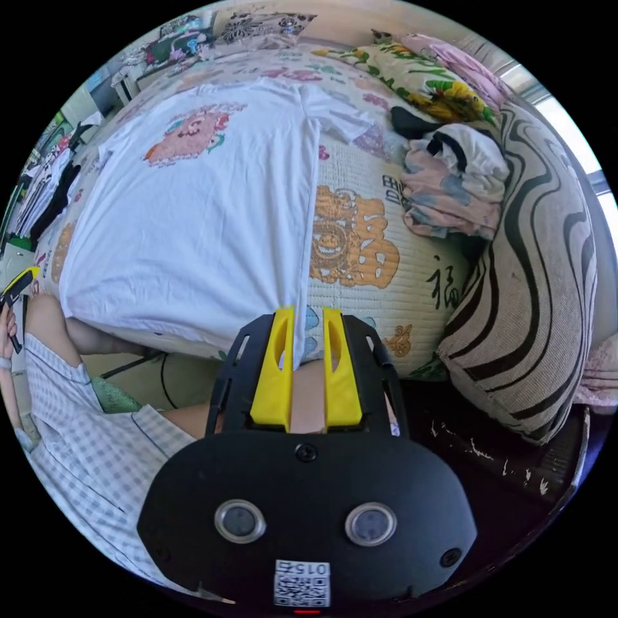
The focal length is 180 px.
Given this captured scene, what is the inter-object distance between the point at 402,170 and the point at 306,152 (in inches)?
8.68

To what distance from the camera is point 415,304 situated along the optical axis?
0.938 ft

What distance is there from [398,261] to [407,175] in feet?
0.68

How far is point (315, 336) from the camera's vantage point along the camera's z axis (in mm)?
259

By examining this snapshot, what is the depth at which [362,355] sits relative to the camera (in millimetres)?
82

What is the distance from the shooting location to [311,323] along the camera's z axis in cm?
25.4

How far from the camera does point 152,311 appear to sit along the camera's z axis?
213 mm

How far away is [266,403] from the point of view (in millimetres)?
62

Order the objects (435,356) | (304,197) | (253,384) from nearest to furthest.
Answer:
1. (253,384)
2. (304,197)
3. (435,356)

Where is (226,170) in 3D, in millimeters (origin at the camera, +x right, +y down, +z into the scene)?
(-140, -237, 226)

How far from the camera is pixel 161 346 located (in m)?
0.25

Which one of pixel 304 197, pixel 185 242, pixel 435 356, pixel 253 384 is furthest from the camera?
pixel 435 356

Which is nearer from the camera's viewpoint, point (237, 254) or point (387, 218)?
point (237, 254)

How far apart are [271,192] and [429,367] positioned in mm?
442

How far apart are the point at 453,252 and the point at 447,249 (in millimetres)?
23

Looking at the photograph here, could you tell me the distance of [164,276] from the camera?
21.6 cm

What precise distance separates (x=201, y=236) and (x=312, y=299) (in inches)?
7.48

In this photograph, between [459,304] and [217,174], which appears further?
[459,304]

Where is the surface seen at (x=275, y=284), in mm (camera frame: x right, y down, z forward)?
(-49, -40, 245)

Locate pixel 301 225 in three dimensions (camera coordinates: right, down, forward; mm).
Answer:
(-14, -132, 252)

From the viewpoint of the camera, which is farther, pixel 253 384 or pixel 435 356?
pixel 435 356

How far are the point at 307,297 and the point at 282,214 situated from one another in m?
0.14

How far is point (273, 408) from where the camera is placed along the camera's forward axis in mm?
61
